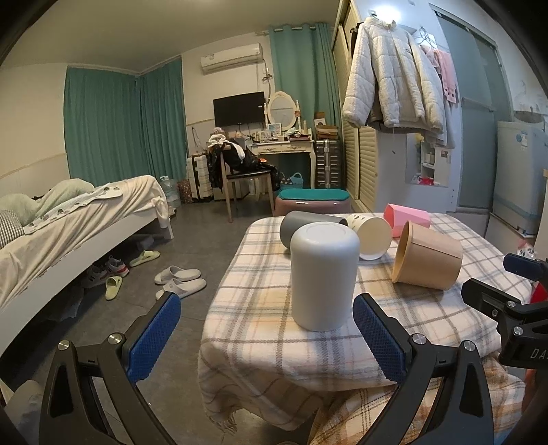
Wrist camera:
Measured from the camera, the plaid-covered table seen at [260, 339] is 20.4 centimeters away.
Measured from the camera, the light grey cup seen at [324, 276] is 17.8 centimeters away.
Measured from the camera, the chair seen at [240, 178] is 184.1 centimeters away.
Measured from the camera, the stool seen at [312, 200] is 82.3 centimeters away.
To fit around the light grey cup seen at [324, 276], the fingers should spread 6.5 centimeters.
